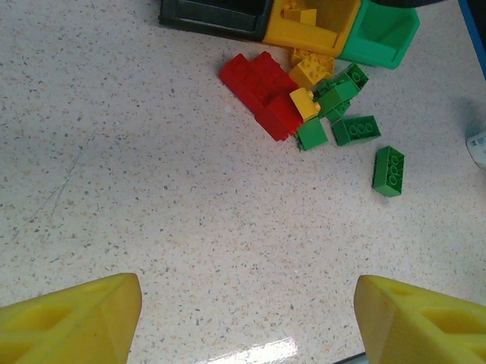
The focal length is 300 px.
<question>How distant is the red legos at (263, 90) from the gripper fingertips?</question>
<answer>Close to 11.0 in.</answer>
